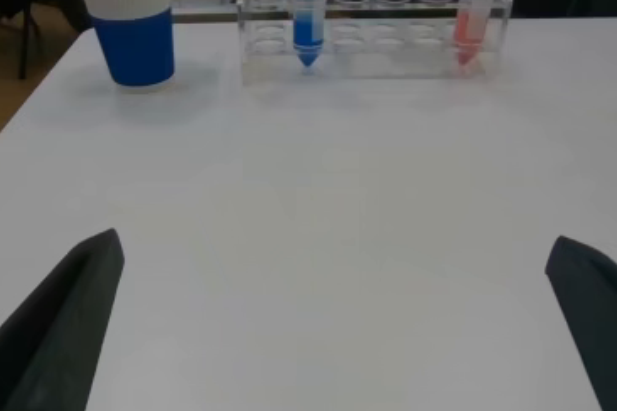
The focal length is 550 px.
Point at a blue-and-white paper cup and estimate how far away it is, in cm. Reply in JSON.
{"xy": [145, 36], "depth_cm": 46.3}
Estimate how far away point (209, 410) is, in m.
0.255
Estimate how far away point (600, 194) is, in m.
0.373
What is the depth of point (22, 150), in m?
0.428
